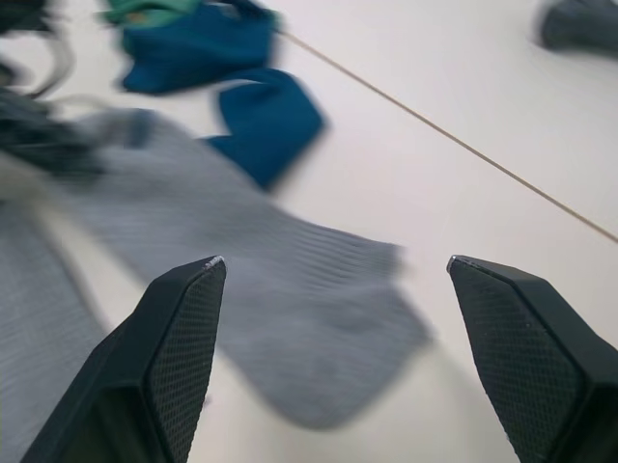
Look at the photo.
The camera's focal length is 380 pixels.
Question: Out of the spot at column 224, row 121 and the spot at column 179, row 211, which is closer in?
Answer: the spot at column 179, row 211

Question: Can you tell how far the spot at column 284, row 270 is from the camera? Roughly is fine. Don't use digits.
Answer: twenty-one centimetres

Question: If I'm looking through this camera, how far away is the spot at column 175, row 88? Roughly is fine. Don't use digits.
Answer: thirty-three centimetres

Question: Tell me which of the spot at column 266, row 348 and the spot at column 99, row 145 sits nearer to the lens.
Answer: the spot at column 266, row 348

